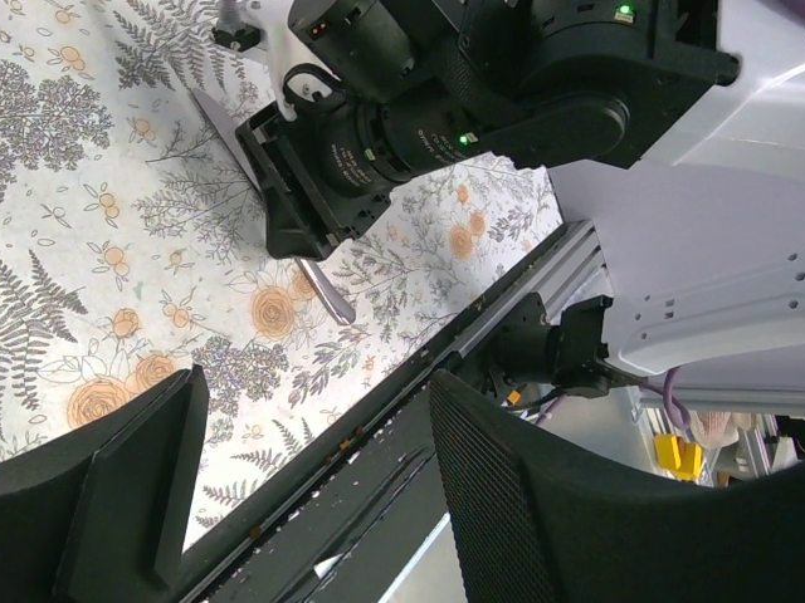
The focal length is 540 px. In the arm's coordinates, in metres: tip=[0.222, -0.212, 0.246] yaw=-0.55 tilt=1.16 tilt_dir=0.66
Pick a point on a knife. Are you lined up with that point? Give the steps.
Knife: at (340, 308)
Going straight down, the gripper lands at: (75, 383)
Gap right in the picture ~ 0.211 m
Gap up in the picture ~ 0.069 m
Picture right, in the arm's axes = (cos(yaw), sin(yaw)) = (cos(-0.55), sin(-0.55)) = (0.853, -0.523)
Picture up, in the arm's axes = (-sin(yaw), cos(yaw)) = (0.523, 0.853)
Move = gap right * picture right + gap up * picture up = 0.211 * (0.853, -0.523) + 0.069 * (0.523, 0.853) = (0.216, -0.051) m
Target = tip + move = (0.222, -0.212) + (0.216, -0.051) = (0.438, -0.263) m
Distance to move = sqrt(0.216**2 + (-0.051)**2) = 0.222 m
Lined up (within 0.02 m)? 0.222 >= 0.02, so no
